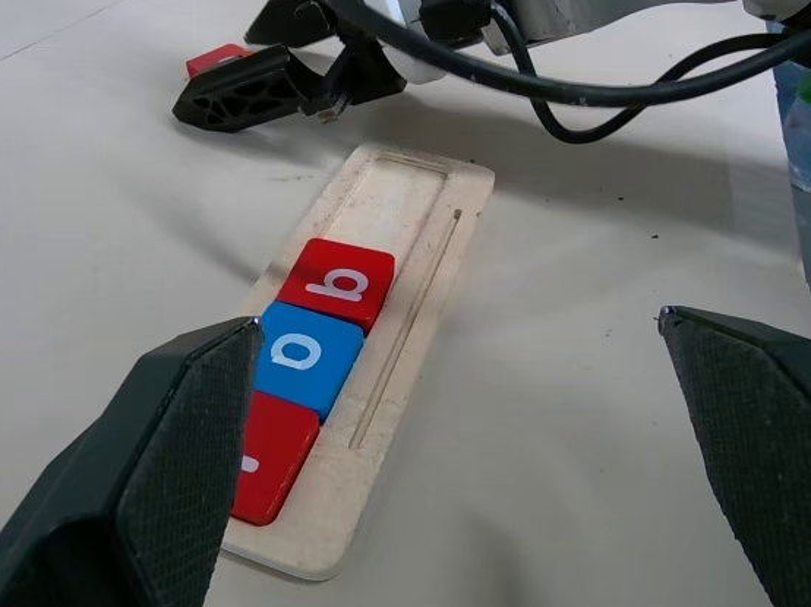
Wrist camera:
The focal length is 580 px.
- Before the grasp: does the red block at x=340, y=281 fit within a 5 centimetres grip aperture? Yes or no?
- Yes.
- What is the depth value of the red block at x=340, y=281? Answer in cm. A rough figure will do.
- Approx. 19 centimetres.
